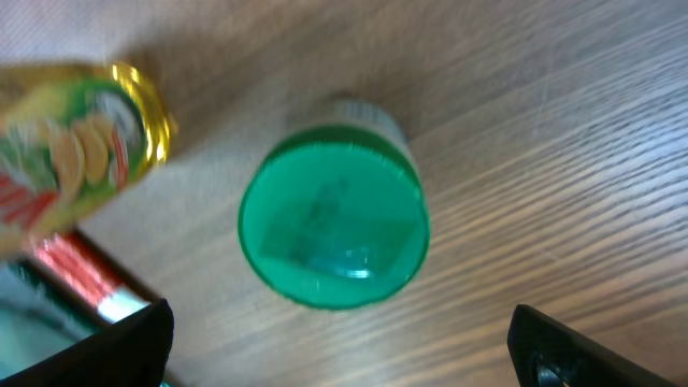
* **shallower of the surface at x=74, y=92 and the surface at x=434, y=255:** the surface at x=74, y=92
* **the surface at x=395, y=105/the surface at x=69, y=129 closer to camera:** the surface at x=69, y=129
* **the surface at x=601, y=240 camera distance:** 20.4 cm
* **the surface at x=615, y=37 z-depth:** 16.0 cm
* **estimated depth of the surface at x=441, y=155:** 19.0 cm
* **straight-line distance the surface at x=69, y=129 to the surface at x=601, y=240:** 27.3 cm
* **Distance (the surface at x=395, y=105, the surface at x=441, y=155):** 3.7 cm
